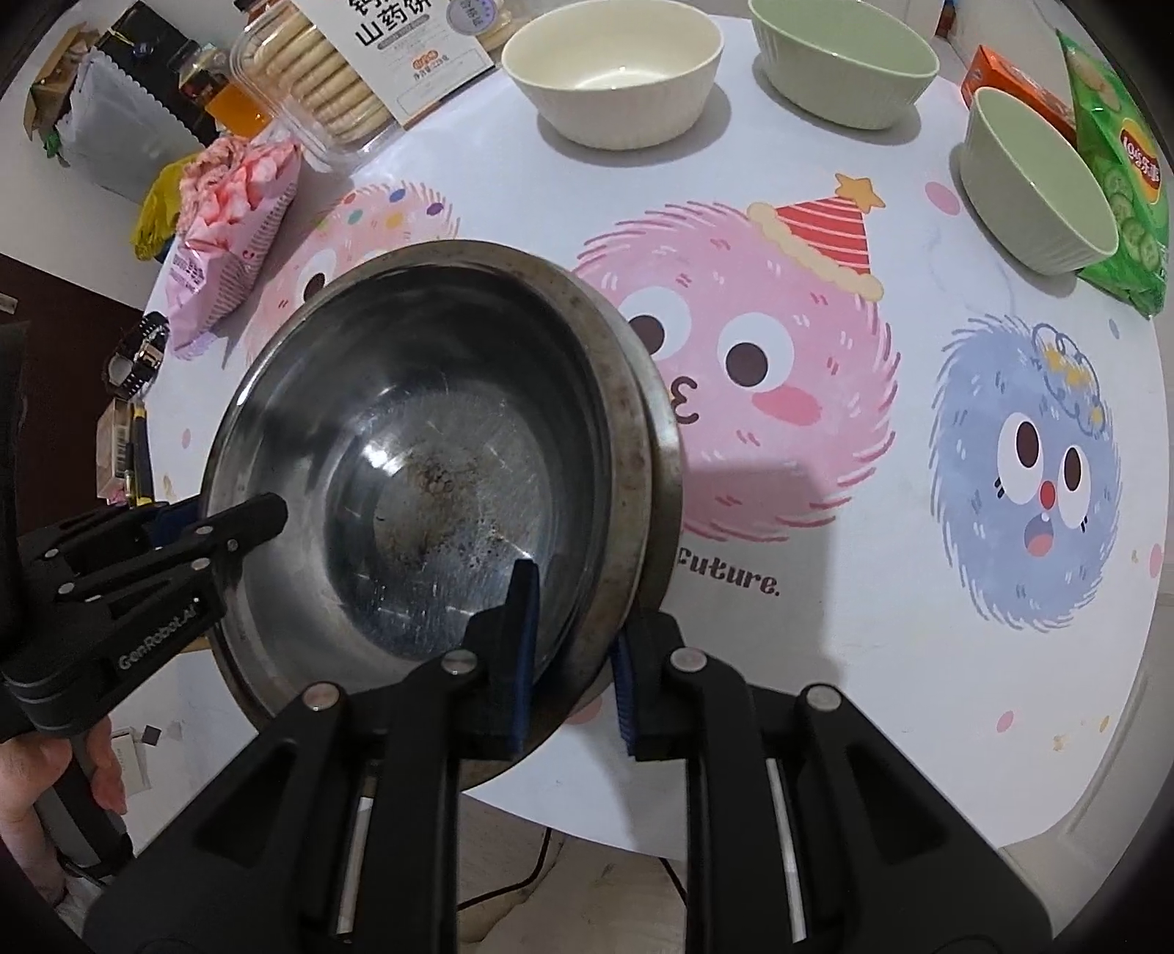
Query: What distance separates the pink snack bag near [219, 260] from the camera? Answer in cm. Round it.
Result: 21
